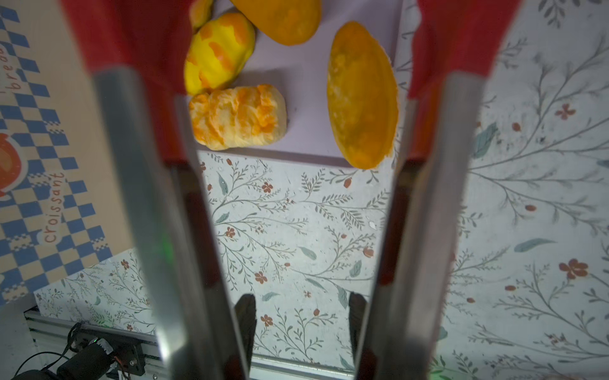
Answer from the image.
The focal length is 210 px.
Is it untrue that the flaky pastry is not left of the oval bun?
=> yes
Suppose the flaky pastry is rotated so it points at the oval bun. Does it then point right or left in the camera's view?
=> right
